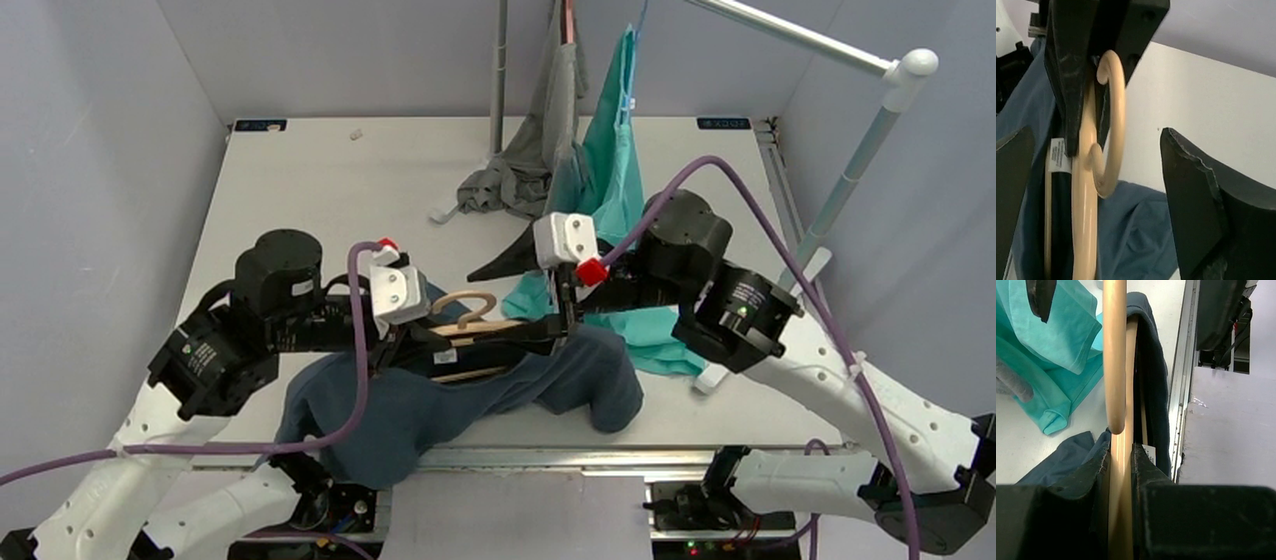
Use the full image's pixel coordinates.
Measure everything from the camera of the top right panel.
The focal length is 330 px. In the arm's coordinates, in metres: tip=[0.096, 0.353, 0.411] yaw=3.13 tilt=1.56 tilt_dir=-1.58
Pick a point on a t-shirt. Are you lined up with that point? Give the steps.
T-shirt: at (1156, 225)
Where the gripper would land, going straight down: (1069, 191)
Gap right in the picture ≈ 0.186 m
Gap up in the picture ≈ 0.084 m, after correcting for the viewing angle (in raw pixels, the point is below the landing spot)
Picture right, in the arm's axes = (cos(yaw), sin(yaw)) = (cos(3.13), sin(3.13)) = (-1.000, 0.012)
Picture up, in the arm's axes = (-sin(yaw), cos(yaw)) = (-0.012, -1.000)
Move = gap right × picture right + gap up × picture up = 0.186 × (-1.000, 0.012) + 0.084 × (-0.012, -1.000) = (-0.187, -0.082) m
Goal = tip + move = (0.096, 0.353) + (-0.187, -0.082) = (-0.091, 0.271) m
Length of the move = √((-0.187)² + (-0.082)²) = 0.204 m
Lined up (within 0.02 m)? 0.204 ≥ 0.02, so no
